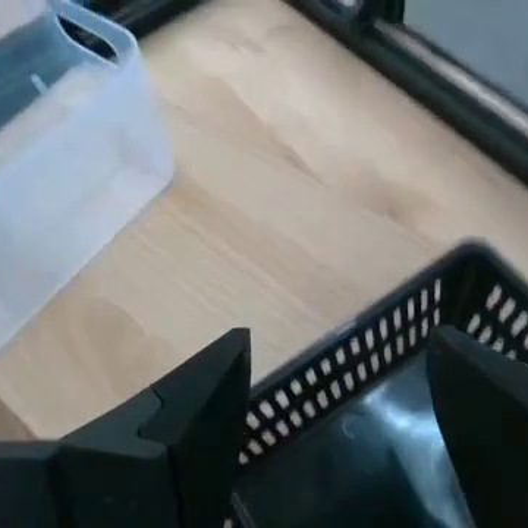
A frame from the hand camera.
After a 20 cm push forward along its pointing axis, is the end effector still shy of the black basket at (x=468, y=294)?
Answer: nope
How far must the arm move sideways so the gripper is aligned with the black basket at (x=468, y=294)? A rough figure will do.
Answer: 0.07 m right
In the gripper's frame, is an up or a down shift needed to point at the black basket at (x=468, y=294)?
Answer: down
